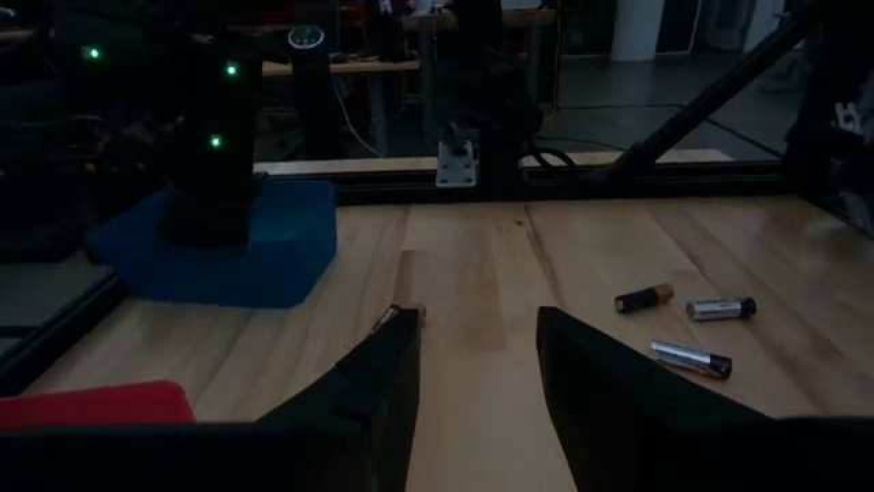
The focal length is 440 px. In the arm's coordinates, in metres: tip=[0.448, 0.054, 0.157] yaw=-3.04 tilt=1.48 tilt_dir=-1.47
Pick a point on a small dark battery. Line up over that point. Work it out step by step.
Small dark battery: at (653, 295)
Where the gripper would land: below the picture
Gap right in the picture ≈ 0.158 m
Gap up in the picture ≈ 0.217 m
Picture right, in the arm's axes = (cos(yaw), sin(yaw)) = (cos(-3.04), sin(-3.04)) = (-0.995, -0.101)
Picture up, in the arm's axes = (-sin(yaw), cos(yaw)) = (0.101, -0.995)
Move = gap right * picture right + gap up * picture up = 0.158 * (-0.995, -0.101) + 0.217 * (0.101, -0.995) = (-0.135, -0.232) m
New position = tip + move = (0.448, 0.054) + (-0.135, -0.232) = (0.313, -0.178) m
Length of the move = sqrt((-0.135)^2 + (-0.232)^2) = 0.268 m
Lined up before the move (within 0.02 m)? 0.268 >= 0.02, so no
